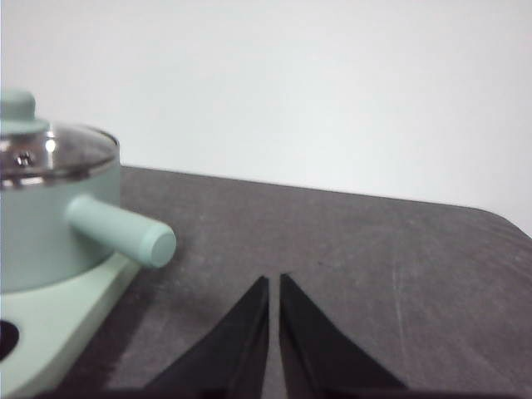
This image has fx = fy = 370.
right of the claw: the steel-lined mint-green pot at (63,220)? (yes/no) no
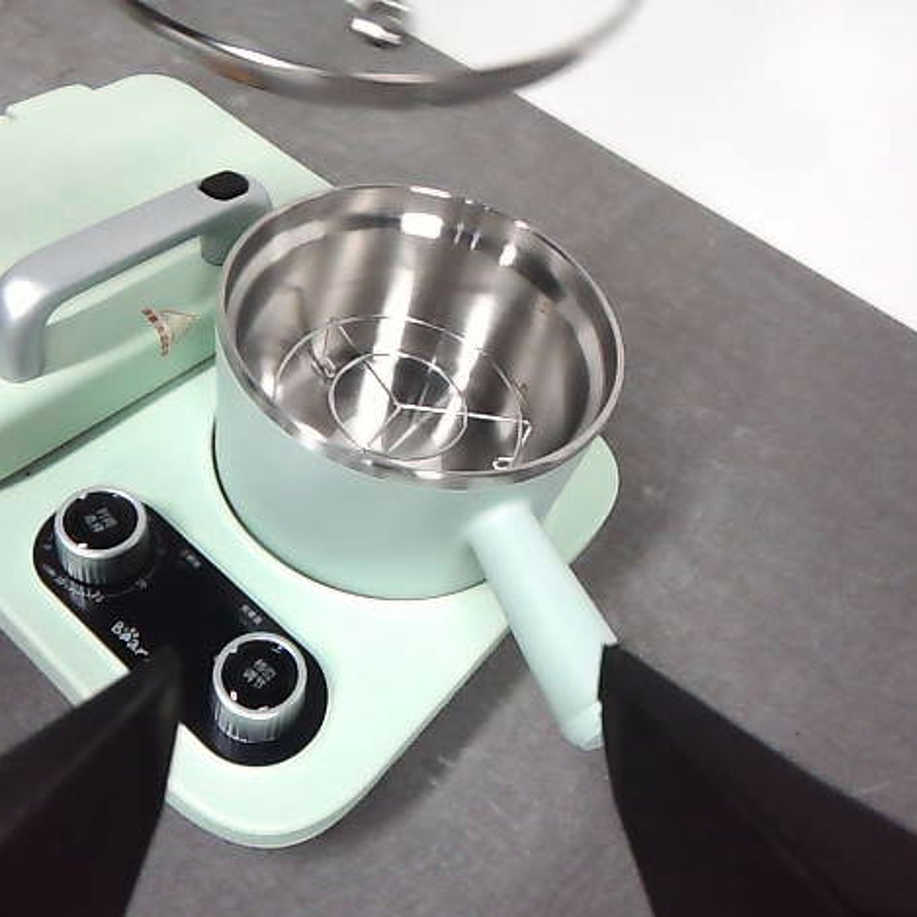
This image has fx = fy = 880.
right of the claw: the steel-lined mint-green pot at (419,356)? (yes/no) yes
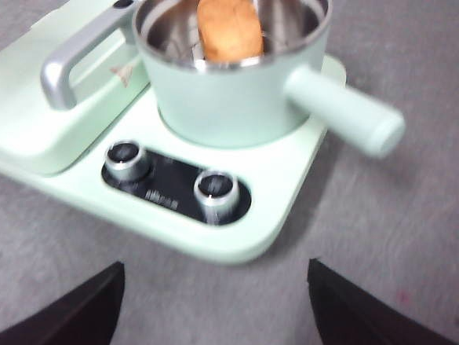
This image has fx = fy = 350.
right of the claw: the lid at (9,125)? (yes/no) no
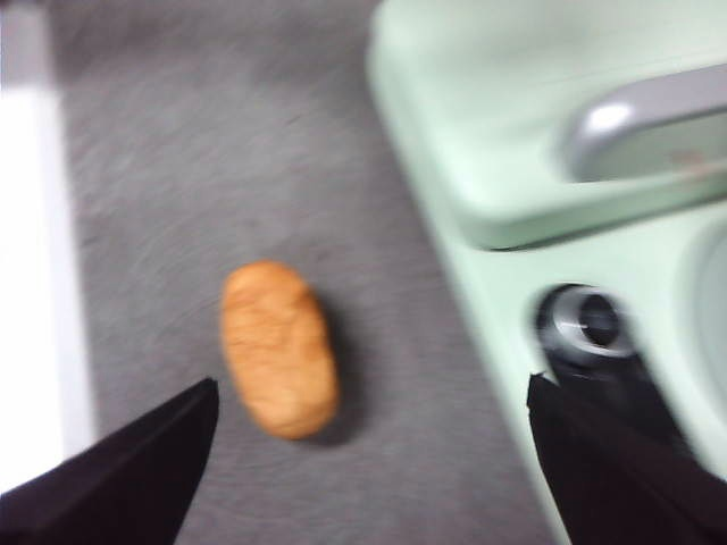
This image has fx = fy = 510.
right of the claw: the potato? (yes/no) no
